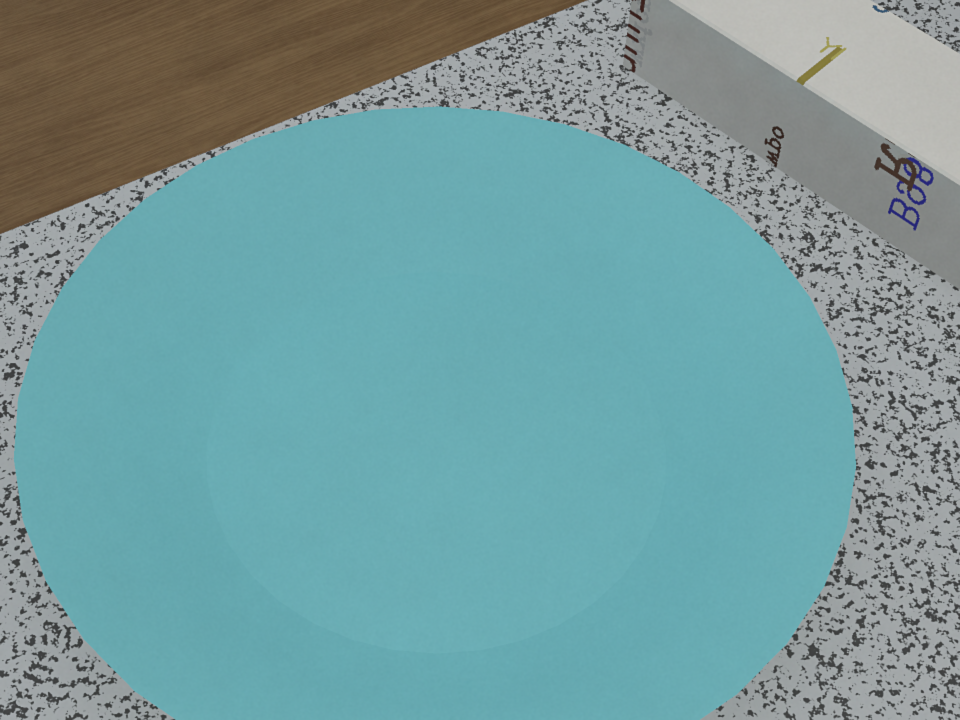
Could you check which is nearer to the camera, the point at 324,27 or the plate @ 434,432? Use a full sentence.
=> Between the point at 324,27 and the plate @ 434,432, the one closer to the camera is the plate @ 434,432.
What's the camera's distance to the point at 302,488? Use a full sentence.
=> From the viewpoint of this photo, the point at 302,488 is 43.6 cm away.
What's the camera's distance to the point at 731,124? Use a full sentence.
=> As far as I can tell, the point at 731,124 is 51.5 cm from the camera.
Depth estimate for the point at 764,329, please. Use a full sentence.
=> In this image, the depth of the point at 764,329 is roughly 45.4 cm.
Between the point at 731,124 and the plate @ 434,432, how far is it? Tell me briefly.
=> The plate @ 434,432 and the point at 731,124 are 13.9 cm apart.
